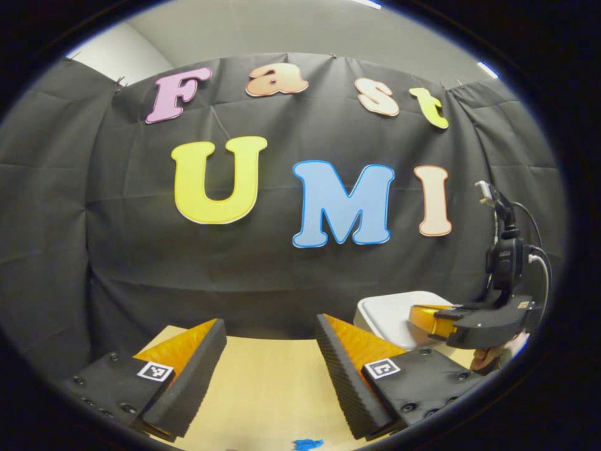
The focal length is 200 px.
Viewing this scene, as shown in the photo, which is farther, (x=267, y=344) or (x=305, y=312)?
(x=305, y=312)

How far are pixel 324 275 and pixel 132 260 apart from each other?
0.77m

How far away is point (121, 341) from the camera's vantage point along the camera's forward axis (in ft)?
1.79

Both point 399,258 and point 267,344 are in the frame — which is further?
point 399,258

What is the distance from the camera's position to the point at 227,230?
649 mm

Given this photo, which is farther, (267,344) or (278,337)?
(278,337)

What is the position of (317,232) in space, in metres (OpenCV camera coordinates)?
(0.059, 0.027, 0.677)

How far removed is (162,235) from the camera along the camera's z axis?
24.07 inches

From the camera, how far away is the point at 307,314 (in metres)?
0.68

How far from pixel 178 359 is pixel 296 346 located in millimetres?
645

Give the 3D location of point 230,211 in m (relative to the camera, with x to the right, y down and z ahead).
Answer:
(-0.232, -0.054, 0.633)

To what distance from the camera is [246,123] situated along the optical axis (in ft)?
2.12

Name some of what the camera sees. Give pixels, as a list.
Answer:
- desktop (268, 388)
- bin (387, 313)

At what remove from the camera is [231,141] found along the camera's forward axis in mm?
634

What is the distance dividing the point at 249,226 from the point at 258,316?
0.39 m

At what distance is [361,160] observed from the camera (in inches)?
27.25

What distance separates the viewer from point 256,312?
0.66 metres

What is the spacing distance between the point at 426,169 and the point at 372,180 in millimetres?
299
